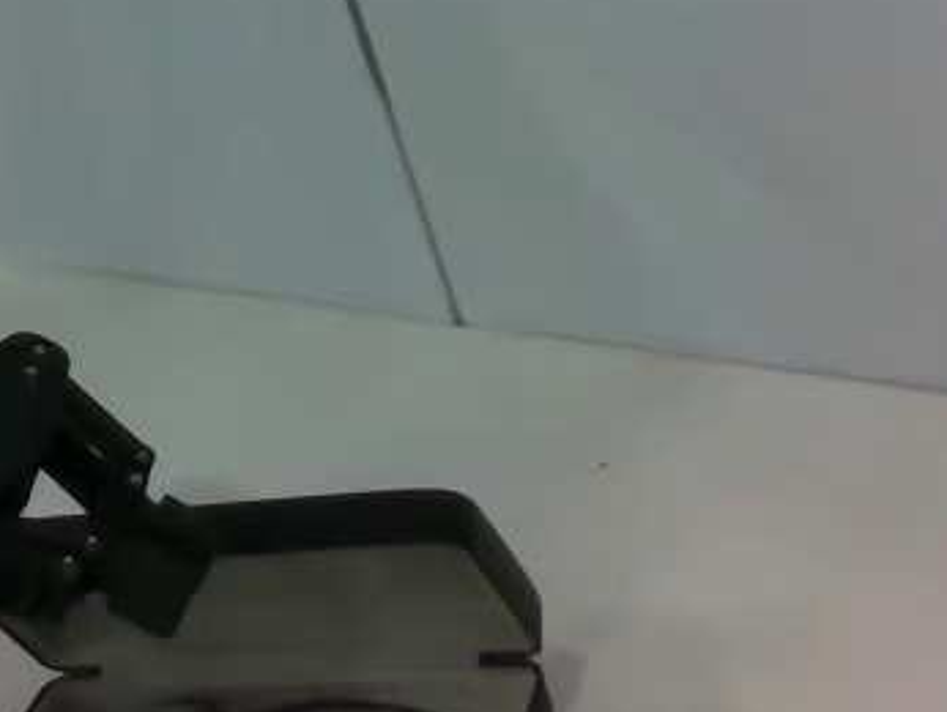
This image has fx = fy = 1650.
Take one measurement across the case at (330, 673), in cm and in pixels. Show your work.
Actual span ~ 14.9 cm
Edge pixels: (61, 673), (540, 673)
Apparent span = 540 - 61 = 479 px
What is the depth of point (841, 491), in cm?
52.1
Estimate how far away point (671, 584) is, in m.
0.505
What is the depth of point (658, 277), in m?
0.607
